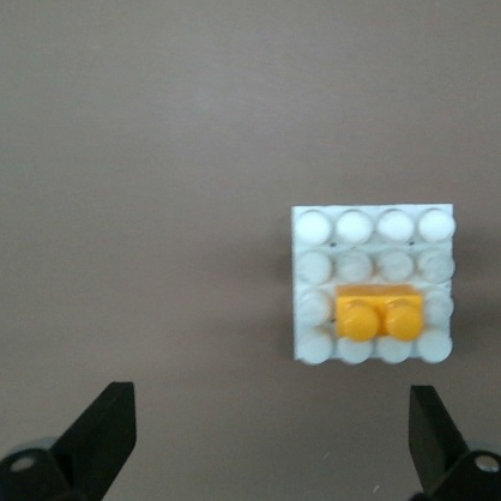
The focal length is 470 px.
The yellow block: left or right of the hand? Answer: Right
What's the range from the camera to the yellow block? Answer: 330 mm
